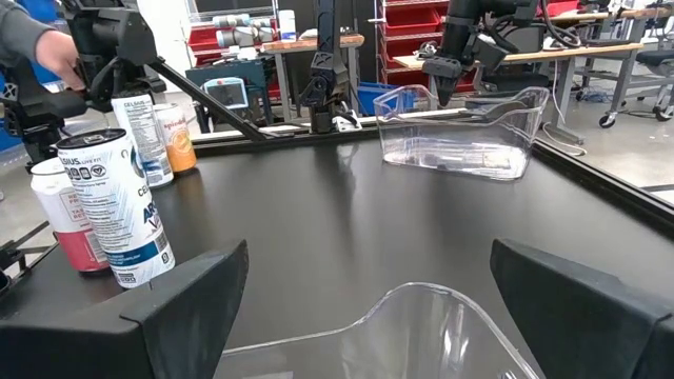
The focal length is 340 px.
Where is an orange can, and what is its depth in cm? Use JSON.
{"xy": [172, 122], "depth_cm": 61.4}
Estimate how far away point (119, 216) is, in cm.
31.8
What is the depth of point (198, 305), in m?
0.076
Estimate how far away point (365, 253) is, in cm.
38.2
